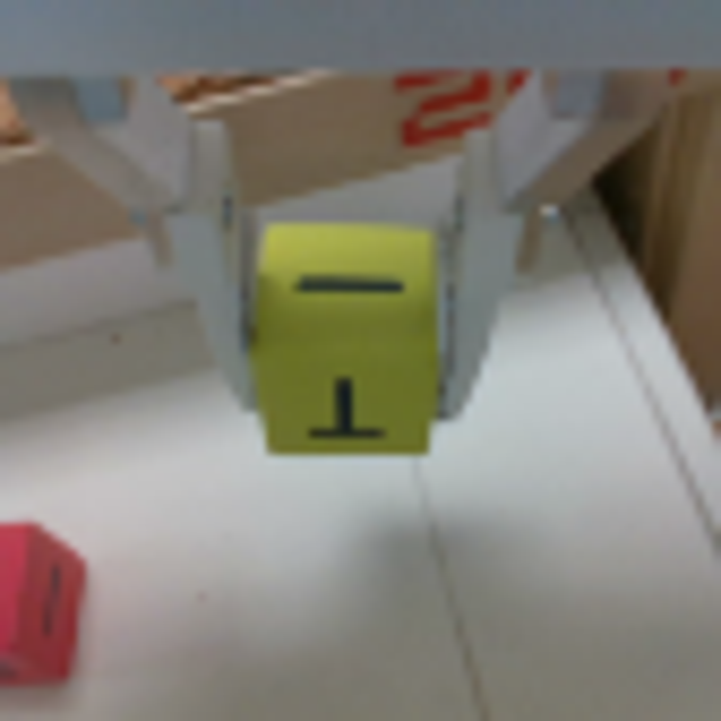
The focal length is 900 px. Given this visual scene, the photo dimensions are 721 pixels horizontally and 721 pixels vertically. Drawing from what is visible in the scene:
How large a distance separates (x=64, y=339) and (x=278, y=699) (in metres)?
0.147

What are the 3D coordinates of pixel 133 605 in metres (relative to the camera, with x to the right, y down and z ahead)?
(-0.068, 0.070, 0.260)

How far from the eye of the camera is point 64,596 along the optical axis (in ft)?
0.825

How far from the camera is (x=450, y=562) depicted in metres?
0.253

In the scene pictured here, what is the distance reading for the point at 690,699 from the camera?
22.6 cm

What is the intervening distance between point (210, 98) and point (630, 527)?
158 mm

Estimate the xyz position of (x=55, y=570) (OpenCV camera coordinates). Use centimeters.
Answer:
(-8.5, 5.7, 24.7)

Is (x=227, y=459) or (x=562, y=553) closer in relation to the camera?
(x=562, y=553)

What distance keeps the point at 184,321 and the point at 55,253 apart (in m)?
0.078

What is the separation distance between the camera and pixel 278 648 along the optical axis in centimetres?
24.8

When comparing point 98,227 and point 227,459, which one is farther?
point 227,459

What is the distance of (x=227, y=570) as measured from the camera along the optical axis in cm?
26.2

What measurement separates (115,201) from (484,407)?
0.124m

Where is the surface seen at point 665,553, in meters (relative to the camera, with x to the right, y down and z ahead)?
(0.080, 0.052, 0.246)

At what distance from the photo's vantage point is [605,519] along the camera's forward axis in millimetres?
253

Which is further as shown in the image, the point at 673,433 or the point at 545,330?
the point at 545,330

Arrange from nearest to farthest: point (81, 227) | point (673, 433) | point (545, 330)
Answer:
point (81, 227) → point (673, 433) → point (545, 330)

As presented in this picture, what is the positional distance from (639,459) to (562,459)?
0.022 m

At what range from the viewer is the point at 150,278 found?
0.997ft

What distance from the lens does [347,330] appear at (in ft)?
0.625

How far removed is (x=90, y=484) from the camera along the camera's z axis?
0.928ft

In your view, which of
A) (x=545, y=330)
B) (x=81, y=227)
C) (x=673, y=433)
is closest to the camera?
(x=81, y=227)

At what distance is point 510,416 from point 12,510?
156 mm
